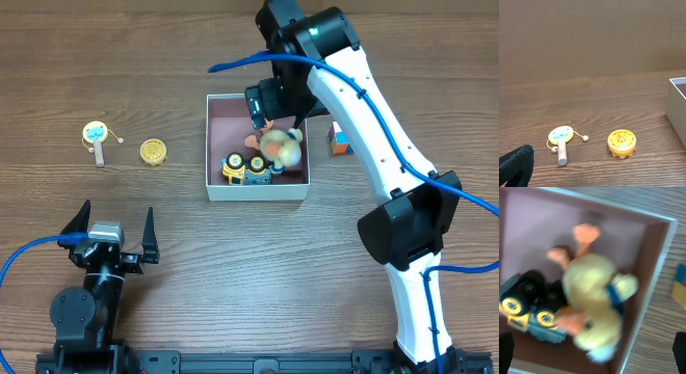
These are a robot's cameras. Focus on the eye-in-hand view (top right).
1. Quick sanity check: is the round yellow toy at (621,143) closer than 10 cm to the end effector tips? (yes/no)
no
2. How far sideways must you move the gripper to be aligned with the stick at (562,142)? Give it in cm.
left by 10.3 cm
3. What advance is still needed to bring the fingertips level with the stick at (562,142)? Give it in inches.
6.9 in
